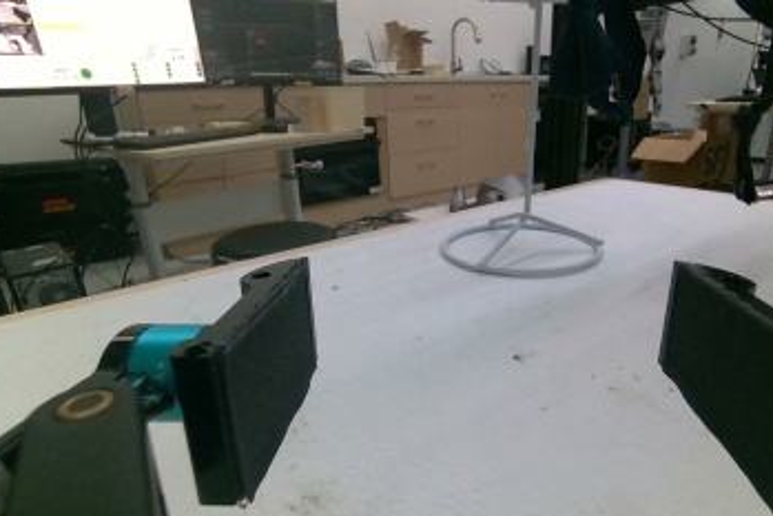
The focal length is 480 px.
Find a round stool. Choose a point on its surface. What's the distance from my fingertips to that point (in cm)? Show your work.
Where the fingertips would meet: pixel (485, 292), depth ≈ 11.2 cm
Round stool: pixel (266, 238), depth ≈ 123.0 cm
Ahead = object depth - fingertip depth = 123.0 - 11.2 = 111.8 cm
Right of the fingertips ≈ -45.3 cm
Down from the fingertips ≈ -7.3 cm
Total distance = √(ahead² + right² + down²) = √(111.8² + (-45.3)² + (-7.3)²) = 120.8 cm
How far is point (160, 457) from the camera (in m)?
0.187
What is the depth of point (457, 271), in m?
0.373
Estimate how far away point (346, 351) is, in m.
0.262
